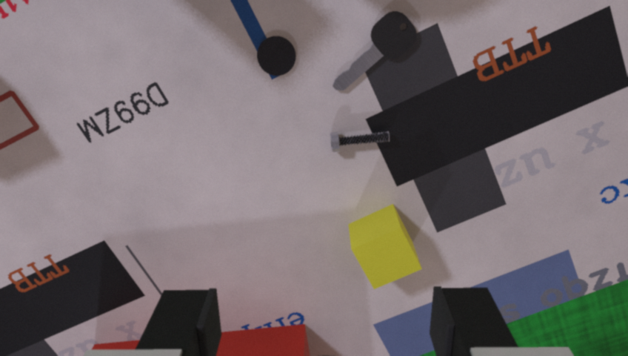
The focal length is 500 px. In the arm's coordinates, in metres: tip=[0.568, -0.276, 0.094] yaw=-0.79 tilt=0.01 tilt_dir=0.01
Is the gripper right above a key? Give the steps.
Key: pixel (381, 46)
Where the gripper would land: (321, 142)
Offset right in the picture ≈ 0.033 m
Offset up in the picture ≈ 0.055 m
Picture right, in the arm's axes = (cos(yaw), sin(yaw)) = (cos(-0.79), sin(-0.79)) = (0.704, -0.710)
Picture up, in the arm's axes = (-sin(yaw), cos(yaw)) = (0.710, 0.704)
Move = offset right × picture right + offset up × picture up = 0.033 × (0.704, -0.710) + 0.055 × (0.710, 0.704) = (0.062, 0.015) m
New position = tip + move = (0.568, -0.276) + (0.062, 0.015) = (0.630, -0.261) m
Length of the move = √(0.062² + 0.015²) = 0.064 m
Lined up (within 0.02 m)? 0.064 ≥ 0.02, so no
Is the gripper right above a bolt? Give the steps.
Bolt: pixel (356, 139)
Where the gripper would land: (321, 142)
Offset right in the picture ≈ 0.020 m
Offset up in the picture ≈ 0.004 m
Picture right, in the arm's axes = (cos(yaw), sin(yaw)) = (cos(-0.79), sin(-0.79)) = (0.704, -0.710)
Picture up, in the arm's axes = (-sin(yaw), cos(yaw)) = (0.710, 0.704)
Move = offset right × picture right + offset up × picture up = 0.020 × (0.704, -0.710) + 0.004 × (0.710, 0.704) = (0.017, -0.011) m
New position = tip + move = (0.568, -0.276) + (0.017, -0.011) = (0.585, -0.287) m
Length of the move = √(0.017² + (-0.011)²) = 0.02025 m
Lined up (within 0.02 m)? 0.02025 ≥ 0.02, so no
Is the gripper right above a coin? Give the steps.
Coin: pixel (276, 55)
Where the gripper would land: (321, 142)
Offset right in the picture ≈ -0.023 m
Offset up in the picture ≈ 0.049 m
Picture right, in the arm's axes = (cos(yaw), sin(yaw)) = (cos(-0.79), sin(-0.79)) = (0.704, -0.710)
Picture up, in the arm's axes = (-sin(yaw), cos(yaw)) = (0.710, 0.704)
Move = offset right × picture right + offset up × picture up = -0.023 × (0.704, -0.710) + 0.049 × (0.710, 0.704) = (0.019, 0.051) m
New position = tip + move = (0.568, -0.276) + (0.019, 0.051) = (0.587, -0.225) m
Length of the move = √(0.019² + 0.051²) = 0.054 m
Lined up (within 0.02 m)? 0.054 ≥ 0.02, so no
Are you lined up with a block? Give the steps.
Block: pixel (383, 247)
Where the gripper would land: (321, 142)
Offset right in the picture ≈ 0.034 m
Offset up in the picture ≈ -0.052 m
Picture right, in the arm's axes = (cos(yaw), sin(yaw)) = (cos(-0.79), sin(-0.79)) = (0.704, -0.710)
Picture up, in the arm's axes = (-sin(yaw), cos(yaw)) = (0.710, 0.704)
Move = offset right × picture right + offset up × picture up = 0.034 × (0.704, -0.710) + (-0.052) × (0.710, 0.704) = (-0.013, -0.061) m
New position = tip + move = (0.568, -0.276) + (-0.013, -0.061) = (0.555, -0.337) m
Length of the move = √((-0.013)² + (-0.061)²) = 0.062 m
Lined up (within 0.02 m)? 0.062 ≥ 0.02, so no
